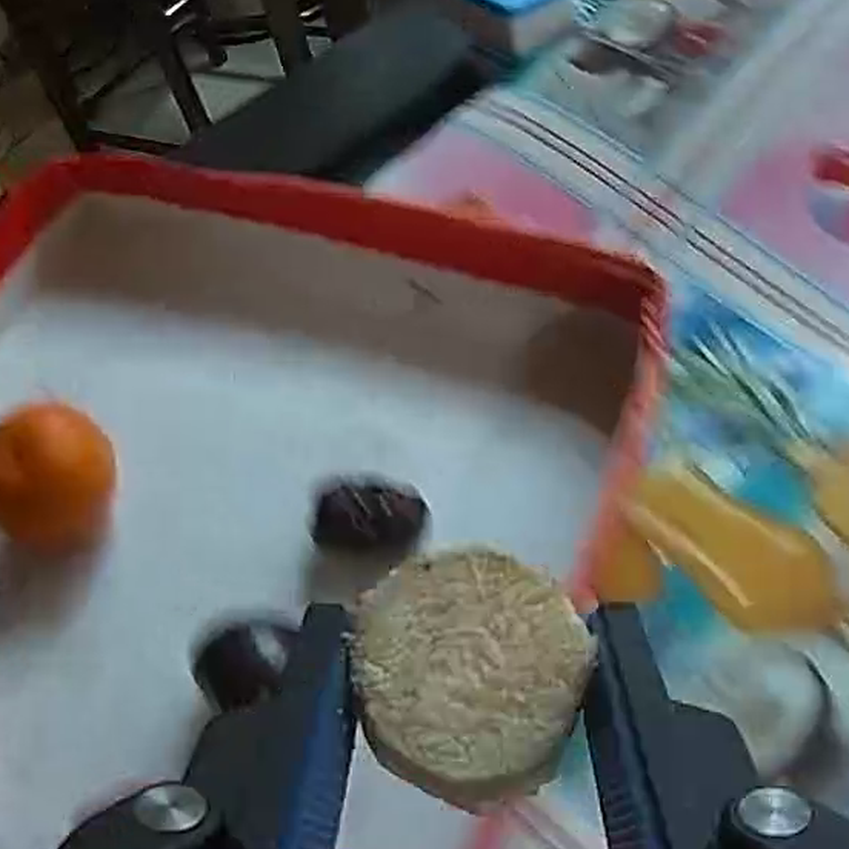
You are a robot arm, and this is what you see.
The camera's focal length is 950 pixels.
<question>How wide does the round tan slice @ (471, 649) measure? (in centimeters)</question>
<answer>2.7 cm</answer>
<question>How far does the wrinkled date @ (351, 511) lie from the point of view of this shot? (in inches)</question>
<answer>8.0 in</answer>
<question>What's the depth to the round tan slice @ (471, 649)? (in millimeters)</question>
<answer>104 mm</answer>
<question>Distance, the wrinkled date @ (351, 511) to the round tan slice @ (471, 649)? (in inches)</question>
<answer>4.1 in</answer>
